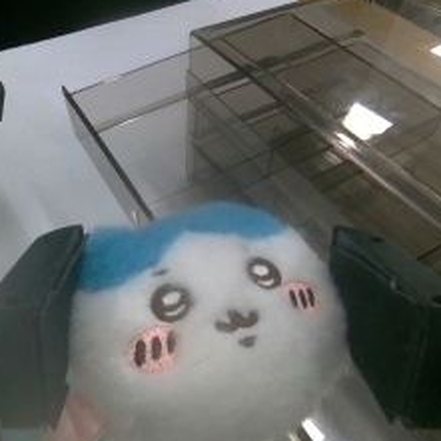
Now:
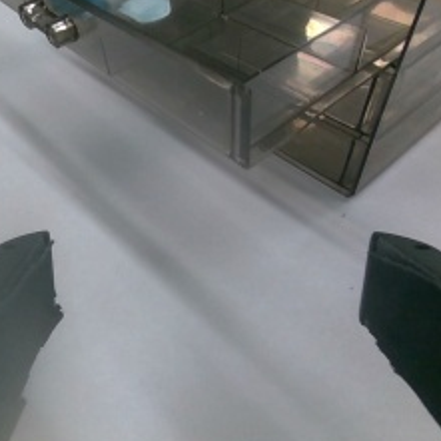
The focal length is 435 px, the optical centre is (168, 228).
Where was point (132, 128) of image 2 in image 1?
hidden
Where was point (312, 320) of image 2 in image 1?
out of view
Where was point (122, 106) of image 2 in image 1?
hidden
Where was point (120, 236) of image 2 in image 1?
out of view
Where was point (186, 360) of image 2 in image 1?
out of view
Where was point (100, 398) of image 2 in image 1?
out of view
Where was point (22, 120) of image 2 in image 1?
hidden
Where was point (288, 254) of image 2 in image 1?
out of view
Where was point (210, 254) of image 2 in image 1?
out of view
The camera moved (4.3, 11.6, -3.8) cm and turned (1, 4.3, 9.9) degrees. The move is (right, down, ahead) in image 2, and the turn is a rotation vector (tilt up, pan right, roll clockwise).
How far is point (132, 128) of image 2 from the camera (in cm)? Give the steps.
Match in image 1: hidden, so can't triangulate
Estimated depth ~ 26.6 cm
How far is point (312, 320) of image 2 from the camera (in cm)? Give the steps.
Match in image 1: out of view, so can't triangulate
Estimated depth ~ 17.7 cm
